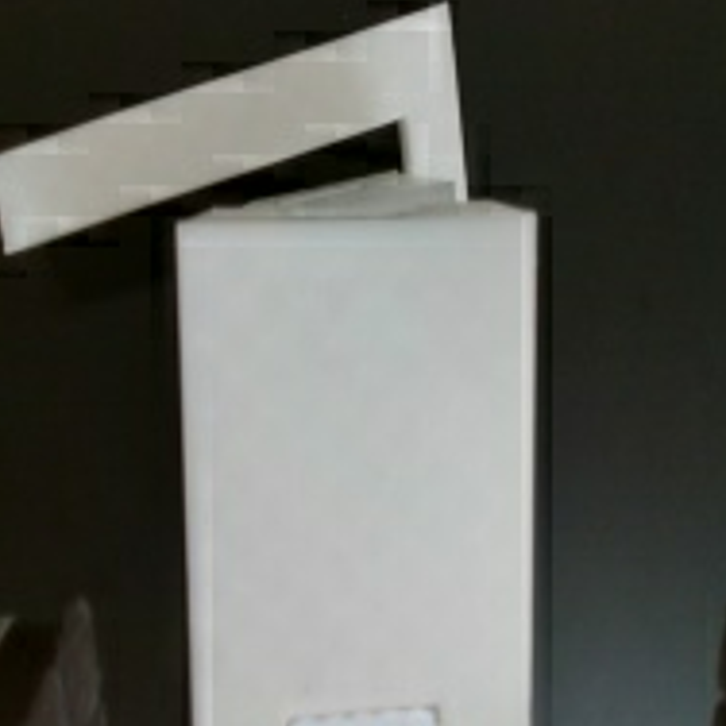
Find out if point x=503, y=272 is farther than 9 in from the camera No.
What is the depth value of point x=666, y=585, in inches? 11.0 in.
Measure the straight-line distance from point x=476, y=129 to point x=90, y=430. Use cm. 17.8 cm.
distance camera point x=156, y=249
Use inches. 10.0 in.
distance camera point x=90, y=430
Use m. 0.260 m.
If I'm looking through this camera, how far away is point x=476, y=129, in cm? 25.5 cm.
